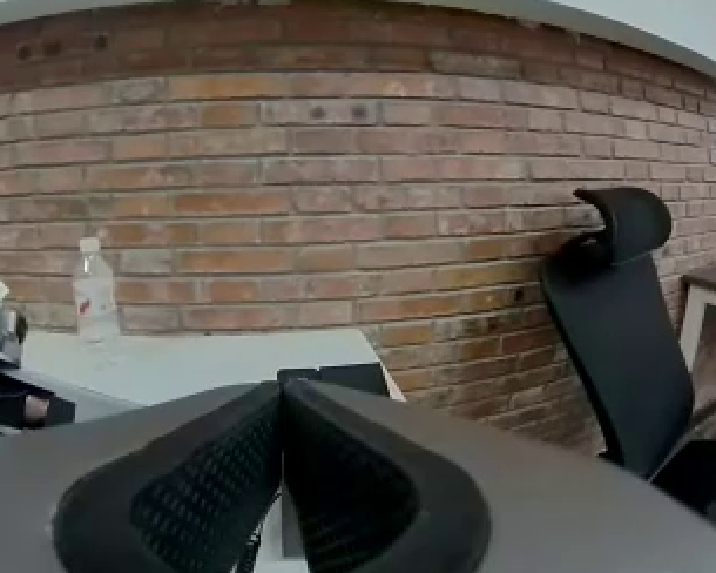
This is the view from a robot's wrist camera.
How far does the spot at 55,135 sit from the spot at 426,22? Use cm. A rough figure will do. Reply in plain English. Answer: Roughly 85 centimeters in a straight line.
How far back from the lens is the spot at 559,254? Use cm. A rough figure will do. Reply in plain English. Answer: Estimated at 76 centimeters.
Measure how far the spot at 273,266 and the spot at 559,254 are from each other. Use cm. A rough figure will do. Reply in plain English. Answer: Roughly 62 centimeters in a straight line.
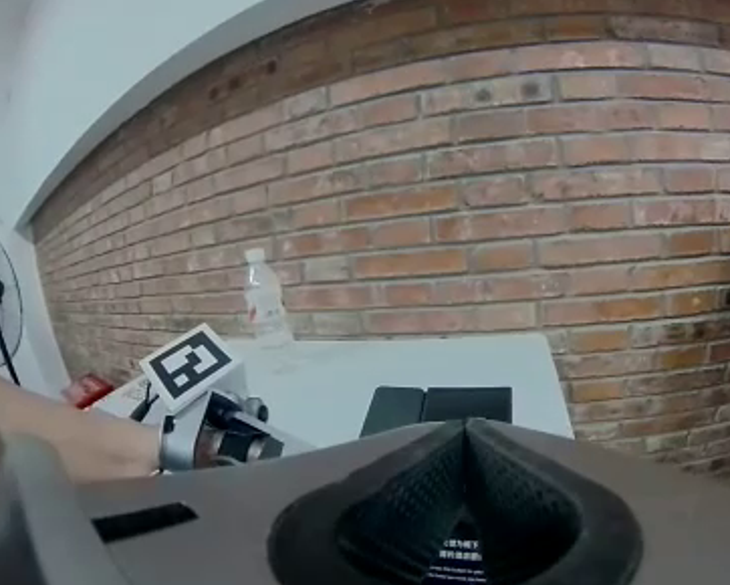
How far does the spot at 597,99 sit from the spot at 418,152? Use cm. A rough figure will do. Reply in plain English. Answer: Roughly 35 centimeters in a straight line.
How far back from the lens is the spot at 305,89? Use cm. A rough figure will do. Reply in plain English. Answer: Estimated at 60 centimeters.
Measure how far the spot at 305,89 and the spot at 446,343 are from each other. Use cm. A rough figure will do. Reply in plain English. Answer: Roughly 61 centimeters in a straight line.
